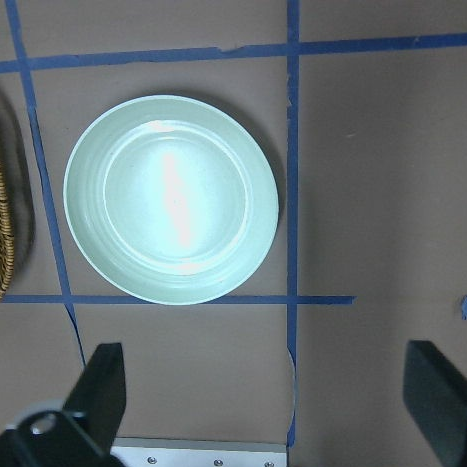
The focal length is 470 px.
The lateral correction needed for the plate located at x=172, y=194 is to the left.
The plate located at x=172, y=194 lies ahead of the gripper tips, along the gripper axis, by 28.7cm.
